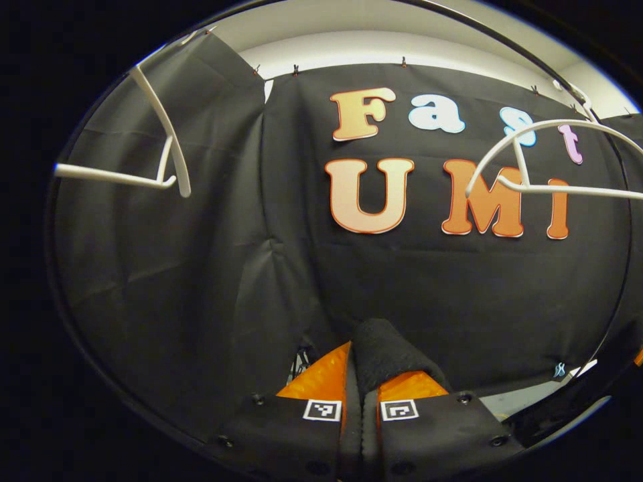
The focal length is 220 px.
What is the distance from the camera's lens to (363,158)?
2.581ft

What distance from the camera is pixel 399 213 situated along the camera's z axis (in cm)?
77.2

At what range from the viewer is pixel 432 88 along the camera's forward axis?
62.3 centimetres

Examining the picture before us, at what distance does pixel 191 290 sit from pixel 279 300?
0.43 m

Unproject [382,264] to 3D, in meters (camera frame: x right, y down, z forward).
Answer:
(0.245, 0.108, 0.840)

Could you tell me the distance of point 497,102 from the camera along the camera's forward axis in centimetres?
52.1

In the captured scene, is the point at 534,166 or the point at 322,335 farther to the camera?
the point at 322,335

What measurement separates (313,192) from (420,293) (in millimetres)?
661

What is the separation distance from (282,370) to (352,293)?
1.902ft

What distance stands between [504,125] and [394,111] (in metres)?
0.52

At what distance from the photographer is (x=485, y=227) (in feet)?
2.11

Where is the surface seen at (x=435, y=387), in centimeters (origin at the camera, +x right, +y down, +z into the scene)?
(4.3, 7.0, 5.9)

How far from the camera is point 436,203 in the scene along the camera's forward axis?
2.356 ft

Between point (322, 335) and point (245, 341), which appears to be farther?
point (322, 335)

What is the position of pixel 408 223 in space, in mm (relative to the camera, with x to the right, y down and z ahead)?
(331, -79, 771)

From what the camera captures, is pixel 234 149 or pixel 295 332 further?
pixel 295 332

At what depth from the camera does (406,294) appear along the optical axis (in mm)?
807

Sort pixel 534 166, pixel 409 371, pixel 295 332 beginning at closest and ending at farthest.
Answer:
pixel 409 371, pixel 534 166, pixel 295 332

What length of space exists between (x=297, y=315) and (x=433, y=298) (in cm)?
62.8

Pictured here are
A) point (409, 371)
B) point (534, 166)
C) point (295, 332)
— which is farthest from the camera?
point (295, 332)

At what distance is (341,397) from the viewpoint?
2.44 inches

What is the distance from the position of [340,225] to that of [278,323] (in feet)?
1.90

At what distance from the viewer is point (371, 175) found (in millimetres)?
791
